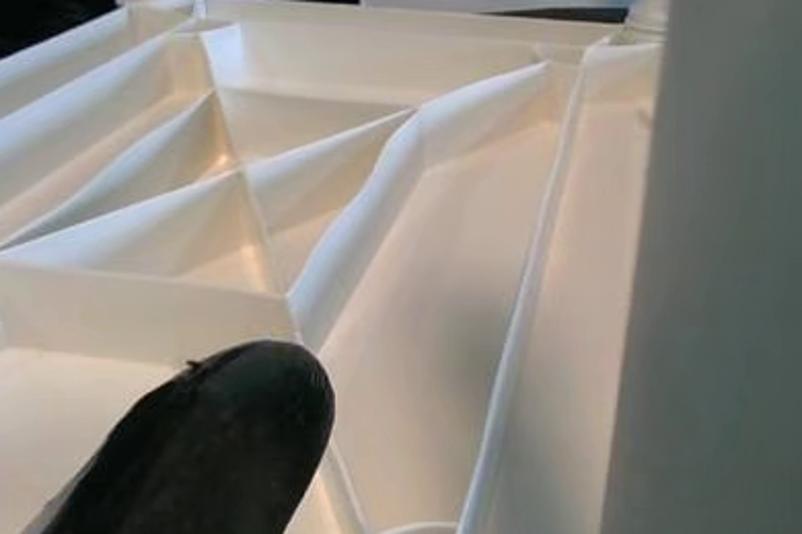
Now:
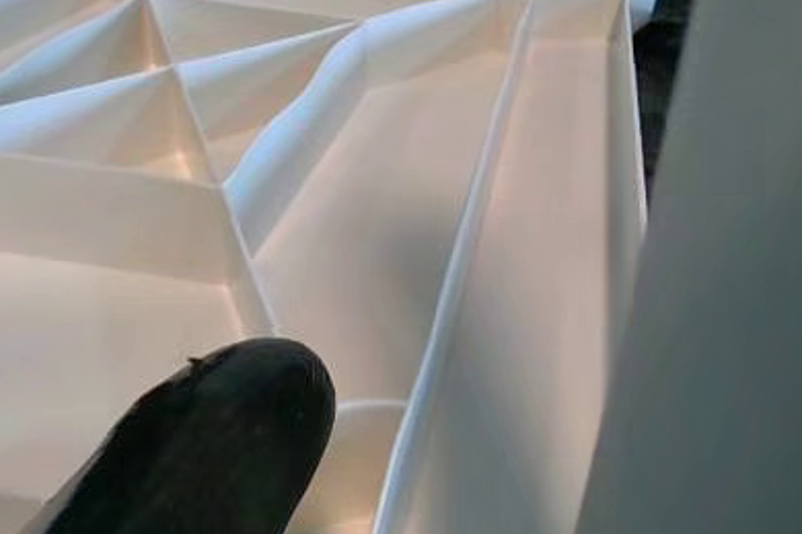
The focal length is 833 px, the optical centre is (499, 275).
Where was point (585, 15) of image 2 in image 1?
[635, 77]
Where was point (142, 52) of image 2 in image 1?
[214, 151]
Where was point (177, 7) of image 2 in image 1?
[245, 102]
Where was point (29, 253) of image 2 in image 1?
[113, 359]
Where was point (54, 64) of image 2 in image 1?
[134, 170]
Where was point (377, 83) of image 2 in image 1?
[434, 164]
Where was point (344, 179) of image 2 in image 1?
[402, 270]
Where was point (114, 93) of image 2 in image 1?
[187, 200]
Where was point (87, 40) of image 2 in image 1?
[163, 143]
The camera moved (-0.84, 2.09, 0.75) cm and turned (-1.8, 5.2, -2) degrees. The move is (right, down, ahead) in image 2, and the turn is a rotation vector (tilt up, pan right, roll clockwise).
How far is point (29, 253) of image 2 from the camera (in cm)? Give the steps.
Same point in image 1: (113, 359)
Lens distortion: small
Corrected for the turn = (113, 359) rotated by (1.8, -5.2, 2) degrees = (16, 321)
Disparity in y = 321 - 253 = 68 px
Pixels from centre = 321 - 275 = 46 px
Depth = (focal length * move down - pixels from centre * move ahead) / disparity = (833 * 2.09 - 46 * 0.75) / 68 = (1740.97 - 34.5) / 68 = 1706.47 / 68 = 25.1 cm
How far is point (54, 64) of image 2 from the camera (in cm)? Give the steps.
Same point in image 1: (134, 170)
Lens distortion: small
Corrected for the turn = (134, 170) rotated by (1.8, -5.2, 2) degrees = (42, 123)
Disparity in y = 123 - 64 = 59 px
Pixels from centre = 123 - 275 = -152 px
Depth = (focal length * move down - pixels from centre * move ahead) / disparity = (833 * 2.09 - (-152) * 0.75) / 59 = (1740.97 - (-114)) / 59 = 1854.97 / 59 = 31.4 cm
